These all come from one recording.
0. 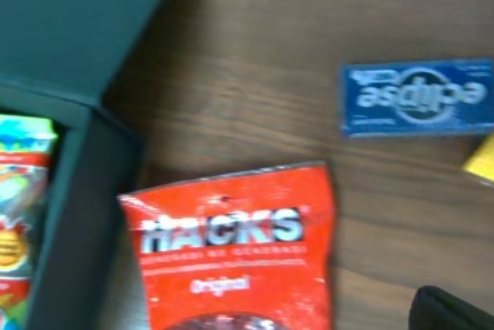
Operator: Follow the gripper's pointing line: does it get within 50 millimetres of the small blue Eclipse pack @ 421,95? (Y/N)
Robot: N
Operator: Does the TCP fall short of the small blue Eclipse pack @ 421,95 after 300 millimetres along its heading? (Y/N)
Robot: N
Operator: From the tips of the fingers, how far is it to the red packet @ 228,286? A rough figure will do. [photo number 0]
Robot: 128 millimetres
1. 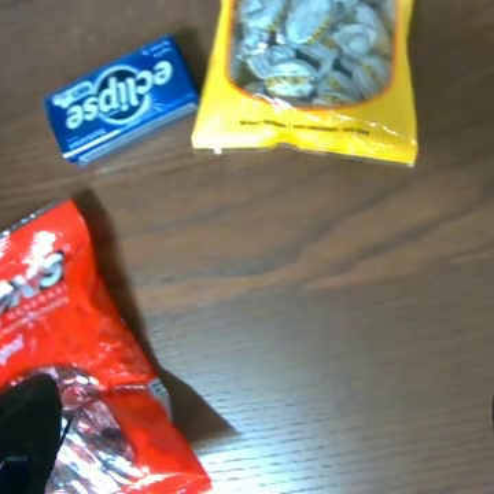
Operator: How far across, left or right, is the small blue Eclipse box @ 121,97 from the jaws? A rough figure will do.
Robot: left: 77 millimetres
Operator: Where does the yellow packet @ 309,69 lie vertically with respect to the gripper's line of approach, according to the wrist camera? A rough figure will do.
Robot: up: 59 millimetres
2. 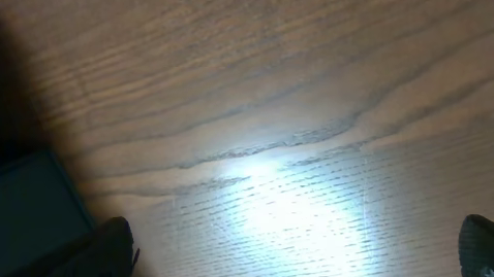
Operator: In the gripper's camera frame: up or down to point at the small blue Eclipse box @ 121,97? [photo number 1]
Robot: up
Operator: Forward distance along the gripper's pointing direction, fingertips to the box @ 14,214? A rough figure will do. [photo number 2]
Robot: 97 millimetres
